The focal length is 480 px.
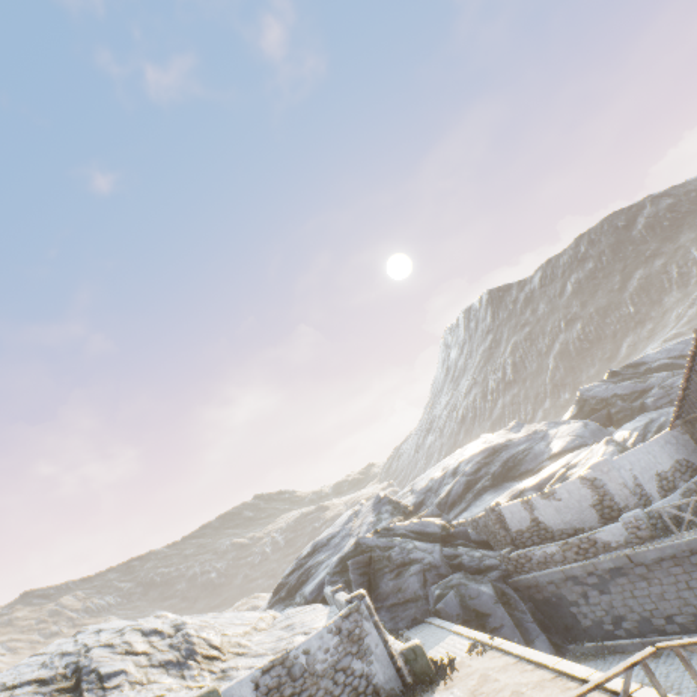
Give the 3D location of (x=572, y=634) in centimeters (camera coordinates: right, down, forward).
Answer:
(923, 1208, 2015)

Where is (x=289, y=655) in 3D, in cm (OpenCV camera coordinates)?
(-166, 861, 1251)

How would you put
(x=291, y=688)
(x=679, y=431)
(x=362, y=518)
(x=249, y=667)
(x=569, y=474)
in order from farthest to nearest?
(x=362, y=518), (x=569, y=474), (x=679, y=431), (x=249, y=667), (x=291, y=688)

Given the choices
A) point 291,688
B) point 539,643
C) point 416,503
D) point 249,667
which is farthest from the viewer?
point 416,503

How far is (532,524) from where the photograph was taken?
22574 mm

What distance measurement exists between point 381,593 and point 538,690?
45.6 ft

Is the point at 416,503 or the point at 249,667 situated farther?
the point at 416,503

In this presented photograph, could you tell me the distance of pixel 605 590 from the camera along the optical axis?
1918cm

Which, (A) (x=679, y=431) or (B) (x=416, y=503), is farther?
(B) (x=416, y=503)

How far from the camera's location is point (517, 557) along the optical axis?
2228cm

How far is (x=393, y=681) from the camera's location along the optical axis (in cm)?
1404

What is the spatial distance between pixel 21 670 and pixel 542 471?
1163 inches

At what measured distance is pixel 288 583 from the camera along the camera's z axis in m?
33.1

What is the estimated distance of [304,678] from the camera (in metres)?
12.4

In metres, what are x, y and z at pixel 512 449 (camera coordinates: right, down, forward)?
(11.80, 7.74, 36.38)

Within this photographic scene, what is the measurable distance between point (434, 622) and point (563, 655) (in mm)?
5211

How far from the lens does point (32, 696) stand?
14.8m

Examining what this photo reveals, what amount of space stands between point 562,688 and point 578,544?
10.5m

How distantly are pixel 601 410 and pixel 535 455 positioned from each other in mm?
9657

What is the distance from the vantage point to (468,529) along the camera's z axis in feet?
87.8

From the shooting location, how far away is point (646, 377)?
3954 cm

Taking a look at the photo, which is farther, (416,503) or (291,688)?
(416,503)

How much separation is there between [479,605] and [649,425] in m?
18.5
